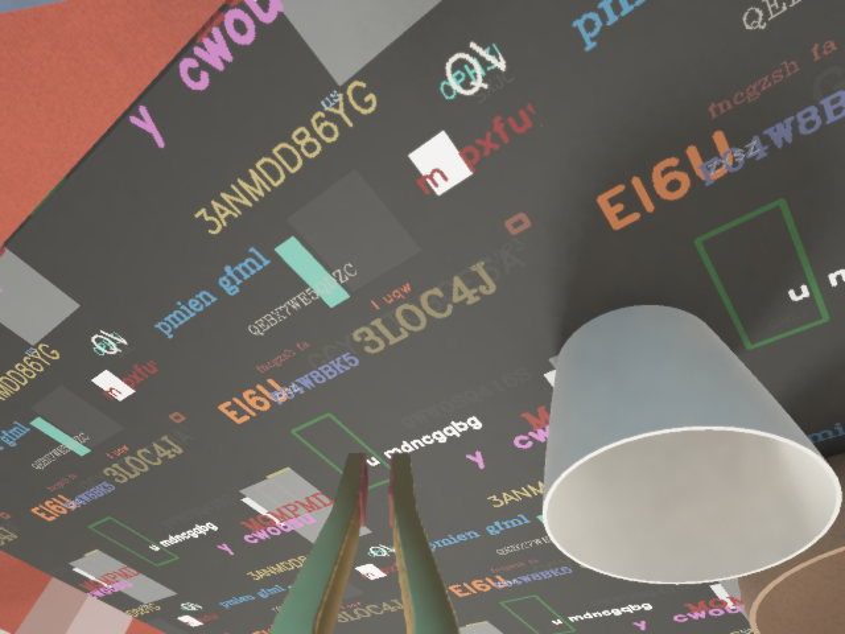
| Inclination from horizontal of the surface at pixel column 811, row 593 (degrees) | 60 |
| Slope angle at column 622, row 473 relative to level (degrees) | 81 |
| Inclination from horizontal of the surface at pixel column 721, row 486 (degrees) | 81 |
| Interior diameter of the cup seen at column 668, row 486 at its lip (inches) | 3.8 |
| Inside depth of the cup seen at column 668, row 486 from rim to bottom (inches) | 3.1 |
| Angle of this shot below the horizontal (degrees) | 52 |
